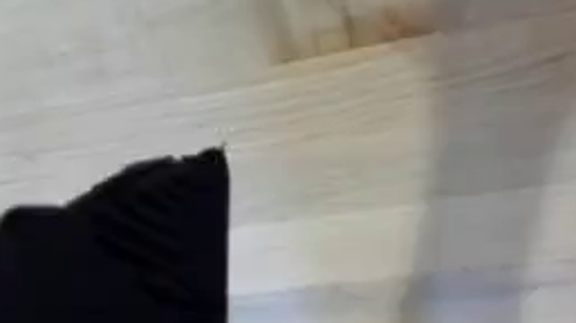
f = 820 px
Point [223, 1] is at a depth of 0.39 m.
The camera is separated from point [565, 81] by 0.39 m.
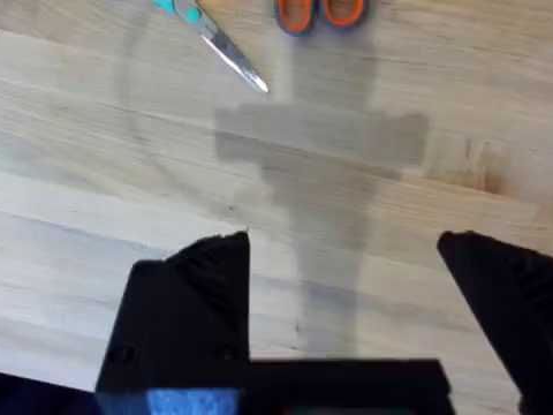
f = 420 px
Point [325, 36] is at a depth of 0.37 m.
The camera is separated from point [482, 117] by 0.39 m.
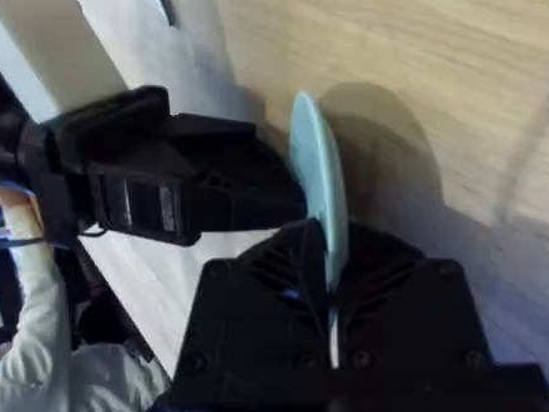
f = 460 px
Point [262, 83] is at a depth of 0.27 m.
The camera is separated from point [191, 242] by 0.22 m.
